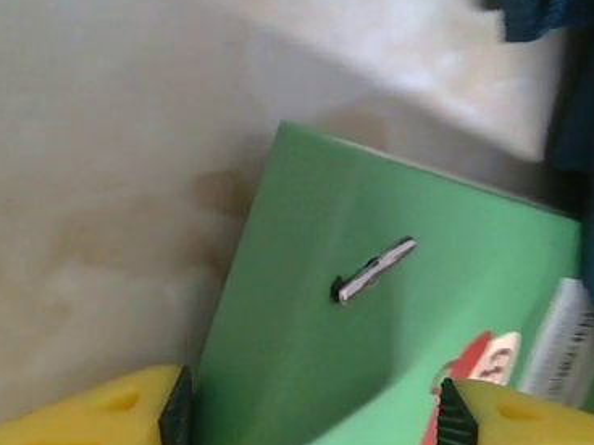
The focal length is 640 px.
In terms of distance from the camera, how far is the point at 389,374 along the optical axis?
0.340ft

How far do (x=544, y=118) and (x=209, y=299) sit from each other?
89 mm

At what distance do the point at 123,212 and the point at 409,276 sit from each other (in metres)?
0.044

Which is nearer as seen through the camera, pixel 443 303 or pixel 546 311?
pixel 443 303

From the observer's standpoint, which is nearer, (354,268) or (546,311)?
(354,268)

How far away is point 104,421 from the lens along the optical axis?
0.077m

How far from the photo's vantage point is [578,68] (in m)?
0.144

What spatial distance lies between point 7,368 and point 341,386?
0.151ft

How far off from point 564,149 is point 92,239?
10.9cm

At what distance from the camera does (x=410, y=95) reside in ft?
0.372

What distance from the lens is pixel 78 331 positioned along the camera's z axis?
91 mm

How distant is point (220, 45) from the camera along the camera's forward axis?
0.287 ft

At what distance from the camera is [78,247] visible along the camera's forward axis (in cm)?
8.6

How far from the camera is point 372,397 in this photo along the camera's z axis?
102 mm

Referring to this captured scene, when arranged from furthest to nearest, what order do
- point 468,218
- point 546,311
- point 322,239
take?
point 546,311 > point 468,218 > point 322,239

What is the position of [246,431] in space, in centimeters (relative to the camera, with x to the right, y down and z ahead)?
(-0.7, 2.8, 8.8)

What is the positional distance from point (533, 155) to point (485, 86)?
0.093ft

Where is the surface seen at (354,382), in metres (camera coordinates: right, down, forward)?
(0.009, 0.024, 0.097)

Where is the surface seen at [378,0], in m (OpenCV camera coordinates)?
(0.013, -0.036, 0.101)

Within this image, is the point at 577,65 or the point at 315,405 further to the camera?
the point at 577,65

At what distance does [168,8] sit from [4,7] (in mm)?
20

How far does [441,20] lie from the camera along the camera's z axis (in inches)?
4.37

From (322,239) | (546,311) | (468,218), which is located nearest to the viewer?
(322,239)
